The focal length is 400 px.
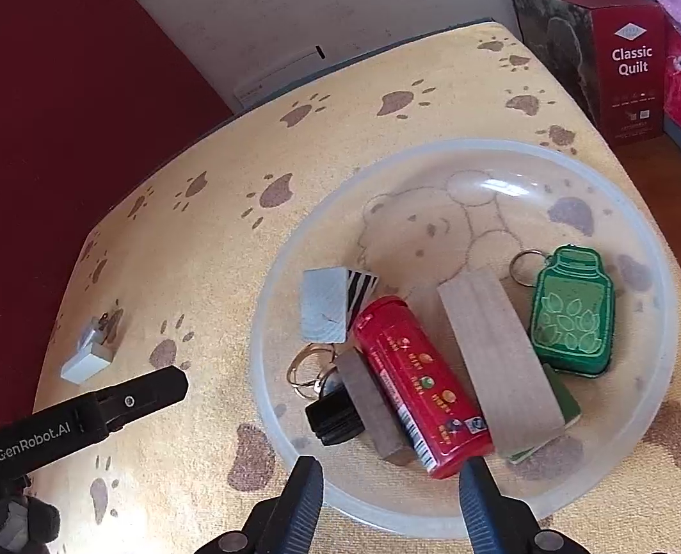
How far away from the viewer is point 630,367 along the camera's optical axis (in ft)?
0.489

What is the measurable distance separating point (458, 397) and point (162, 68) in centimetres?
150.5

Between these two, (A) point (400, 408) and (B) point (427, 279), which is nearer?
(A) point (400, 408)

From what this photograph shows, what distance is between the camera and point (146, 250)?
0.455m

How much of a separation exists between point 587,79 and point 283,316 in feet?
4.080

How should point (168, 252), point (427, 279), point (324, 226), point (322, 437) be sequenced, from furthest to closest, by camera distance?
point (168, 252), point (324, 226), point (427, 279), point (322, 437)

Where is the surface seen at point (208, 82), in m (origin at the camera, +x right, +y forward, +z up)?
(-0.575, 1.482, 0.852)

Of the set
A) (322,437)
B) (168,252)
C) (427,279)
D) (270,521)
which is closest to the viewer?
(270,521)

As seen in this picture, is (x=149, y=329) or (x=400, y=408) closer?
(x=400, y=408)

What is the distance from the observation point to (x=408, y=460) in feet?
0.571

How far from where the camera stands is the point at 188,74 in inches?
53.03

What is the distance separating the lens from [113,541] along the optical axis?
0.250 m

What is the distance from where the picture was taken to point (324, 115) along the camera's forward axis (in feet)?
1.339

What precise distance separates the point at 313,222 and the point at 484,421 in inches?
6.53

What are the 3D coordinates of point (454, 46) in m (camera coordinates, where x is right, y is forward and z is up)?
(0.118, 0.393, 0.278)

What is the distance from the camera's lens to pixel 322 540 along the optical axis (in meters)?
0.175

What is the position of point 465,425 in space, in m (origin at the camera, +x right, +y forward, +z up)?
(0.051, 0.147, -0.060)

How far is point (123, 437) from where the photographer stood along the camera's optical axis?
0.997ft

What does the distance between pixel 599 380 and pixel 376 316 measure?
11.6cm

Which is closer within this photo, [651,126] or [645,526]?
[645,526]

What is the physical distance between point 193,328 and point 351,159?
0.641 feet

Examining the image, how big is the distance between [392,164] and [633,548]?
0.259 meters

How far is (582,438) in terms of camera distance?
144mm
